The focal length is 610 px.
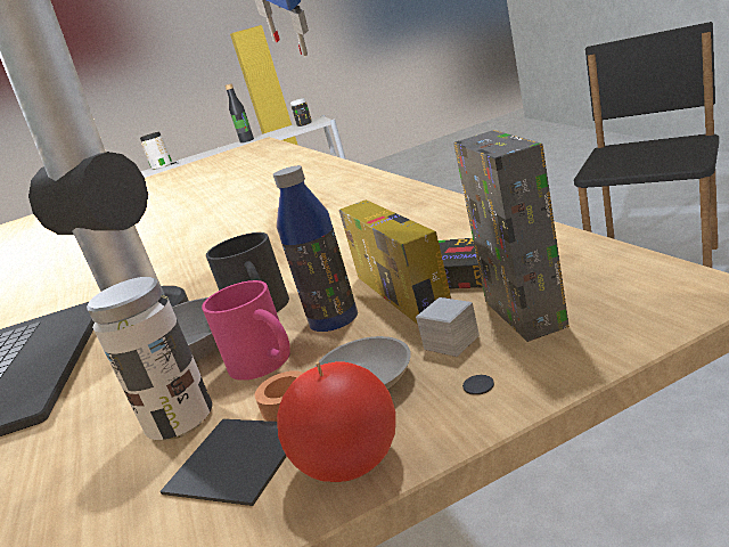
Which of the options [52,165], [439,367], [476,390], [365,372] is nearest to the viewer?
[365,372]

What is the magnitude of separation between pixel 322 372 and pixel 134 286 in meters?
0.20

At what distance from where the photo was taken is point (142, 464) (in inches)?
20.17

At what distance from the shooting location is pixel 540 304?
52.0cm

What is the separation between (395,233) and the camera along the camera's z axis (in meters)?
0.60

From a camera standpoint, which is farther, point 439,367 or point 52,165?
point 52,165

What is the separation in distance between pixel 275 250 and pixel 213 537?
1.881 ft

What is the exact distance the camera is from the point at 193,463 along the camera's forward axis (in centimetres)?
49.0

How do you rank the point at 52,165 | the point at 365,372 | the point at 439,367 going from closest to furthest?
the point at 365,372
the point at 439,367
the point at 52,165

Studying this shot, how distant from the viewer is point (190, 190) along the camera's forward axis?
156.0cm

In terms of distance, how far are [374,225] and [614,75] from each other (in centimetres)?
203.1

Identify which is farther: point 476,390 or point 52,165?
point 52,165

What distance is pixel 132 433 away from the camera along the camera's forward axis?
1.841ft

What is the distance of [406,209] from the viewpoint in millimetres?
962

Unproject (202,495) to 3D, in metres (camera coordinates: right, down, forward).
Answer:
(-0.120, 0.164, 0.451)

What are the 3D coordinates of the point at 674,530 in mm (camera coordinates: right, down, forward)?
(676, 560, 1327)

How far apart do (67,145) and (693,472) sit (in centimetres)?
149.4

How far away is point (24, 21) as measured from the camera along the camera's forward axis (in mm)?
622

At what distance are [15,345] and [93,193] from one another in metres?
0.29

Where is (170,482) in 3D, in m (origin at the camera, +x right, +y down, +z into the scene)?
(-0.151, 0.163, 0.475)

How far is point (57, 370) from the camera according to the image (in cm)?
70.5

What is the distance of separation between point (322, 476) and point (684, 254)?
241.1cm

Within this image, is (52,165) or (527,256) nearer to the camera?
(527,256)
